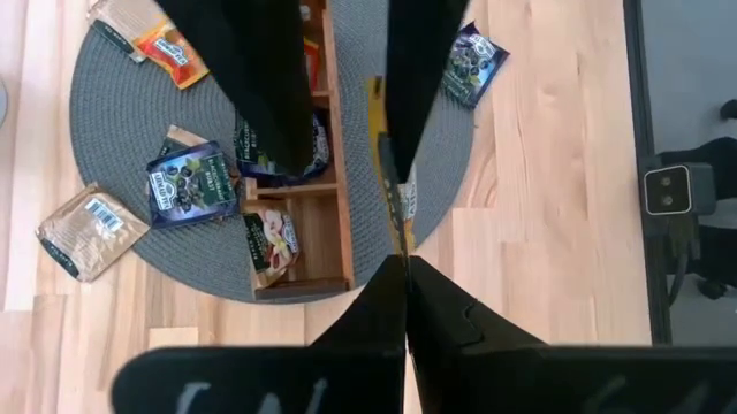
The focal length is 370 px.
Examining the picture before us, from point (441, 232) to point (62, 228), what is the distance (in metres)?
0.333

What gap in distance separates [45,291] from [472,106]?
419mm

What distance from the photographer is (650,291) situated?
1.189 feet

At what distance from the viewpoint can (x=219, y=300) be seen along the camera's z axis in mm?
329

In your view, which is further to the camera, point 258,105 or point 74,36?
point 74,36

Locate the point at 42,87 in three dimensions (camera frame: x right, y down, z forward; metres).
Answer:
(-0.298, -0.111, 0.334)

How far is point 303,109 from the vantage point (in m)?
0.088

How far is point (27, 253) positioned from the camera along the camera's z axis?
320 mm

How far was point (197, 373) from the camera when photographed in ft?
0.113

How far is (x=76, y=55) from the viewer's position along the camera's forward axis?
339mm

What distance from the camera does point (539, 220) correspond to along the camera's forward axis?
36.1 centimetres

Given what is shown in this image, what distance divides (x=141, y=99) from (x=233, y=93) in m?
0.332

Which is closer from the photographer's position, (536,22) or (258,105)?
(258,105)

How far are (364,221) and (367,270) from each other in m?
0.045

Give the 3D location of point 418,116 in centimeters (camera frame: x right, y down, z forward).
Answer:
(0.9, -1.8, 7.2)

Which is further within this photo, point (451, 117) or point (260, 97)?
point (451, 117)

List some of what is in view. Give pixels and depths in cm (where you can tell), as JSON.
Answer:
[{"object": "pale sachet", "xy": [92, 230], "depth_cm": 31.7}, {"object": "orange-yellow tea sachet", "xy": [386, 161]}, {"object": "round grey mat", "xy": [127, 127], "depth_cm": 33.5}, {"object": "wooden tray", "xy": [334, 173], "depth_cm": 33.0}]

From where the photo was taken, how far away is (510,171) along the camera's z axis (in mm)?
363
